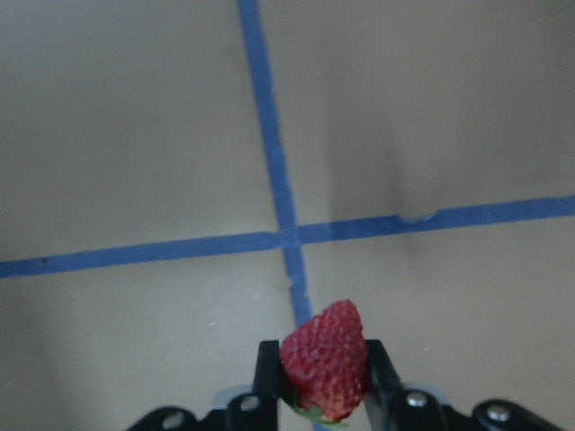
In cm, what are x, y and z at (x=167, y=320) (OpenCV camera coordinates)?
(-6.5, 5.6, 22.5)

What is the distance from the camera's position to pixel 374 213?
19.7 centimetres

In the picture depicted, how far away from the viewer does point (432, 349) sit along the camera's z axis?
21.1 centimetres

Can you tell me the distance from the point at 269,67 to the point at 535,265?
0.503 feet

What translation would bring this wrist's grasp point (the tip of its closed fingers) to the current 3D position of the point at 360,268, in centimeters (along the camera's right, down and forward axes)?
(2.3, -3.3, 4.5)

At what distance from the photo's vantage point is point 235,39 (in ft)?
0.61

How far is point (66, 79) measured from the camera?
7.86 inches

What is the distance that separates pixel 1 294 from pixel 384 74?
0.778 ft

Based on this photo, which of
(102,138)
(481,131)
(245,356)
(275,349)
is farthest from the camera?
(245,356)

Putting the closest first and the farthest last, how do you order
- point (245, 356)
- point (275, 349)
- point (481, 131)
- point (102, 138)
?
1. point (275, 349)
2. point (481, 131)
3. point (102, 138)
4. point (245, 356)

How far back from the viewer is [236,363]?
0.23m

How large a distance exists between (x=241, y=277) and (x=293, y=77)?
101 millimetres

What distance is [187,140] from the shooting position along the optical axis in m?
0.20

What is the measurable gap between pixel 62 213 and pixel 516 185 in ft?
0.73

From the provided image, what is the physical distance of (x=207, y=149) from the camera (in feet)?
0.65

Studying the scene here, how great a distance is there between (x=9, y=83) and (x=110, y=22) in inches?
2.43

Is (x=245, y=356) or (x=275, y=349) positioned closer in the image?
(x=275, y=349)

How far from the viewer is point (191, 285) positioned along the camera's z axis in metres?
0.22

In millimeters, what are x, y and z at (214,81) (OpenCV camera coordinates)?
(-34, -62, 191)

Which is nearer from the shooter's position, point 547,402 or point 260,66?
point 260,66

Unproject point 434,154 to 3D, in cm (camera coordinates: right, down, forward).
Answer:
(6.5, -2.8, 18.7)

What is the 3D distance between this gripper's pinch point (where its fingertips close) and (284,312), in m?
0.06

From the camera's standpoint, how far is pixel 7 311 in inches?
9.35

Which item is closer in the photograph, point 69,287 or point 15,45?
point 15,45

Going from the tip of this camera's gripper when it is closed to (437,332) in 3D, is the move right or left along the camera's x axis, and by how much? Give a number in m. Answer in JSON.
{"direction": "right", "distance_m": 0.062}

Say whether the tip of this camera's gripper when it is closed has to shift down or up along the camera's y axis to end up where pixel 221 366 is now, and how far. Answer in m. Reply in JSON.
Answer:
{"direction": "down", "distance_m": 0.024}

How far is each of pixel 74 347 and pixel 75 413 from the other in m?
0.04
